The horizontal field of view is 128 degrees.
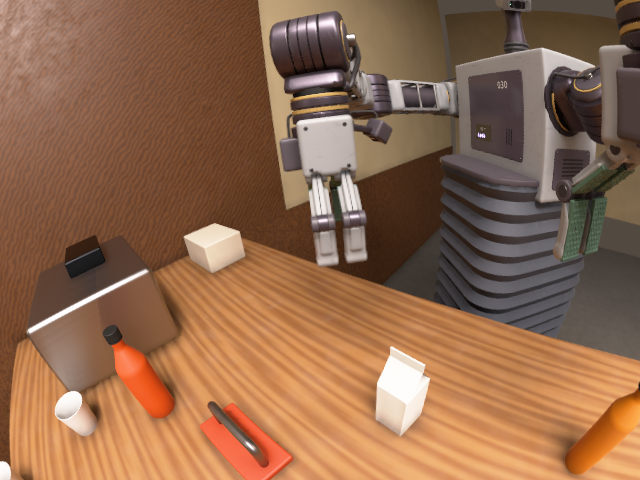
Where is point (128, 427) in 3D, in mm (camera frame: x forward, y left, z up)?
(335, 324, -317)

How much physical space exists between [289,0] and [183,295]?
1.325 metres

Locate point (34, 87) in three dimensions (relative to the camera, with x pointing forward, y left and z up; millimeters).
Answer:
(429, 800, 427)

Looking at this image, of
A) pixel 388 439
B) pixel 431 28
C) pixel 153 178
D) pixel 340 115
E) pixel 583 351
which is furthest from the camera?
pixel 431 28

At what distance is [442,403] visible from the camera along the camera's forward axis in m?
0.355

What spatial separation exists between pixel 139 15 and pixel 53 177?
0.575m

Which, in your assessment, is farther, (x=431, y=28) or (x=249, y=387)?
(x=431, y=28)

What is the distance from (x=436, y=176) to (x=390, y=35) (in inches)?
56.48

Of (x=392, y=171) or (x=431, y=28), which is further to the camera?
(x=431, y=28)

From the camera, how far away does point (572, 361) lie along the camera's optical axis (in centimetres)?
34.0

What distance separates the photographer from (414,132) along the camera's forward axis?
2.136m

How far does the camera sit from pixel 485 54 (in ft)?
9.990

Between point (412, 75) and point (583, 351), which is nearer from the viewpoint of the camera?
point (583, 351)

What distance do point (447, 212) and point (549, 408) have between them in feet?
1.711

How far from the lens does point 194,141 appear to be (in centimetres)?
88.2

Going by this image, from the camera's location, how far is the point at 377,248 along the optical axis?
1965 millimetres

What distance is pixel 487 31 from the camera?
2.846m

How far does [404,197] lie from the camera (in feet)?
7.024

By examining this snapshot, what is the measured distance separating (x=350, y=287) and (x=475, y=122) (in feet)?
1.703

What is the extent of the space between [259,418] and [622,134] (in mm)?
497

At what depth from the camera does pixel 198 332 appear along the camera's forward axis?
57.1 cm

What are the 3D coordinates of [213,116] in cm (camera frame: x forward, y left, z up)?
(91.0, 38.0, 44.1)

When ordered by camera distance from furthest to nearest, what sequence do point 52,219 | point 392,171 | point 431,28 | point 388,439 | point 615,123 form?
point 431,28, point 392,171, point 52,219, point 388,439, point 615,123
